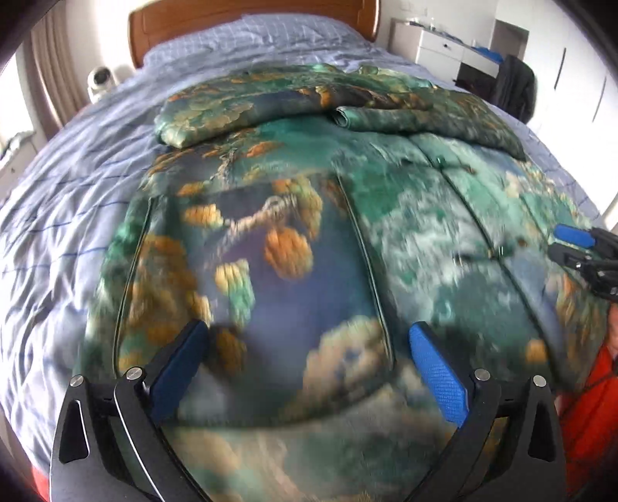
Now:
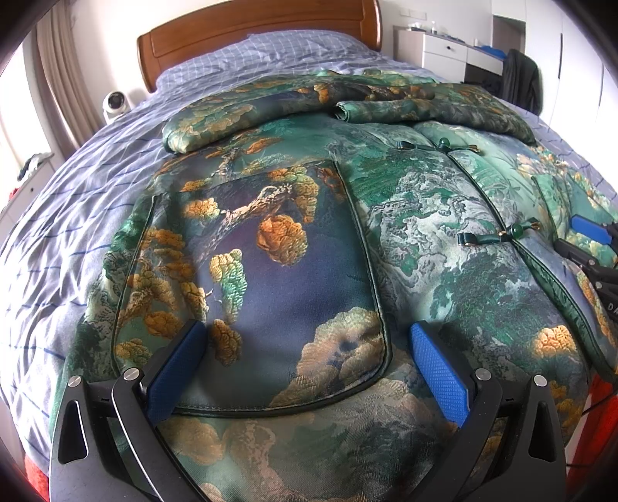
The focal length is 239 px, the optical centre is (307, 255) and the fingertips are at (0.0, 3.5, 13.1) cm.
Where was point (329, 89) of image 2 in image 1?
[331, 92]
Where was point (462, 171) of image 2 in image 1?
[455, 191]
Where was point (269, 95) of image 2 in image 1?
[269, 92]
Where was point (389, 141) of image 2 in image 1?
[388, 156]
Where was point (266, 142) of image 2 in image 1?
[267, 146]
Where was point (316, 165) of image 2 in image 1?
[319, 177]
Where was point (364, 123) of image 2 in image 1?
[364, 132]
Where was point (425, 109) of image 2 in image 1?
[424, 121]
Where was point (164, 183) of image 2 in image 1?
[160, 184]
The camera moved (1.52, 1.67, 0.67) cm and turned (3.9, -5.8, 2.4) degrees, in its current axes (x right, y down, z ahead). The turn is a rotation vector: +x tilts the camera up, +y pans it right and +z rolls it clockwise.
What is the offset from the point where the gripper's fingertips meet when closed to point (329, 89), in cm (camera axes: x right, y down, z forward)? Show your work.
In image 1: (331, 92)
Lens distortion: too large to triangulate
Estimated depth ~ 20.2 cm
Right of the camera ~ 2.3 cm
Down from the camera ~ -17.1 cm
From the fingertips = (right, down, depth) - fingertips = (2.3, -17.1, 20.2) - (0.0, 3.5, 13.1) = (2.3, -20.6, 7.1) cm
Is that point where the fingertips would close? no
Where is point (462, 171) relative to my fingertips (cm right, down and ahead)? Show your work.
In image 1: (455, 191)
Lens distortion: too large to triangulate
Estimated depth ~ 13.6 cm
Right of the camera ~ 11.0 cm
Down from the camera ~ -6.0 cm
From the fingertips = (right, down, depth) - fingertips = (11.0, -6.0, 13.6) - (0.0, 3.5, 13.1) = (11.0, -9.5, 0.5) cm
Is that point where the fingertips would close? no
